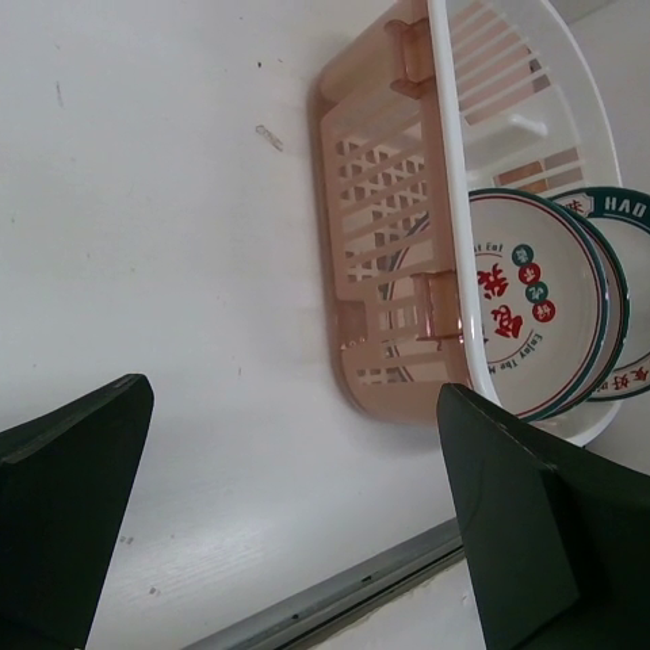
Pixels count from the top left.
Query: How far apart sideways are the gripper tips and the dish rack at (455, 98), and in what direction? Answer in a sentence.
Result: To line the gripper up with the dish rack at (455, 98), it needs to move 9.9 cm to the right.
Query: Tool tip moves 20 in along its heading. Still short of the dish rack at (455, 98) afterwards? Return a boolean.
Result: False
